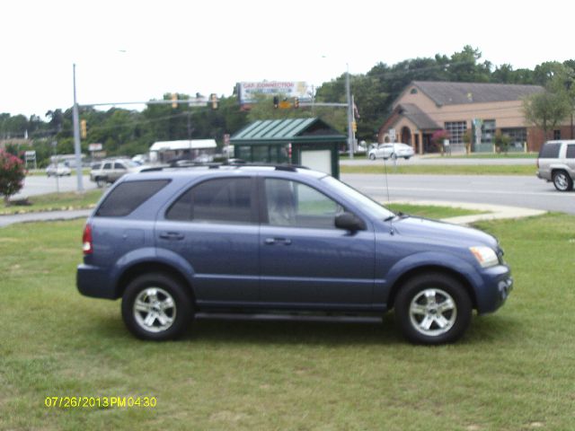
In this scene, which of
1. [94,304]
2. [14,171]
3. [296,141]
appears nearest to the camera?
[94,304]

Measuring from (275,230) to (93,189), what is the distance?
43401 mm

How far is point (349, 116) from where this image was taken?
61.7 metres

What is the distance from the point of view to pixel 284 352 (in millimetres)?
7395

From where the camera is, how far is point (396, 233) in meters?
7.64

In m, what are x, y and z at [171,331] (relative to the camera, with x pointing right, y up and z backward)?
(-1.10, -1.10, -7.83)

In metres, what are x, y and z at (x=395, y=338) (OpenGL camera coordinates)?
(1.03, -1.16, -7.88)

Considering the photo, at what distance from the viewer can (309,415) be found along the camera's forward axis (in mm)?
5629

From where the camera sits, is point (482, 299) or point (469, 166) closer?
point (482, 299)

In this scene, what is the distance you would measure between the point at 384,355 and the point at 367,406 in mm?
1454

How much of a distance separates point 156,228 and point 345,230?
180 cm

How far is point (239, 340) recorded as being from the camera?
7949 mm

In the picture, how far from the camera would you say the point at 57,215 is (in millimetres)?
30016

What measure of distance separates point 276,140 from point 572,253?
6571 mm

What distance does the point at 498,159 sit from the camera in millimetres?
54844

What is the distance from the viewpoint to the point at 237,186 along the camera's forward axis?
8047 mm

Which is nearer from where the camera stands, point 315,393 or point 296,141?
point 315,393

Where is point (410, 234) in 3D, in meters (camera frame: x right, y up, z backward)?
(1.13, -0.18, -7.63)

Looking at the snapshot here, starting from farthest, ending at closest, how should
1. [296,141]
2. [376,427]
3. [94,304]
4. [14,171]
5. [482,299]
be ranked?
[14,171] > [296,141] > [94,304] > [482,299] > [376,427]

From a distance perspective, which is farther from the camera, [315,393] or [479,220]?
[479,220]

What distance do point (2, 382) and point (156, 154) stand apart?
2471 inches

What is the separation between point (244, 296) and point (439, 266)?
1.82 meters

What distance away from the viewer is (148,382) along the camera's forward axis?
650 centimetres
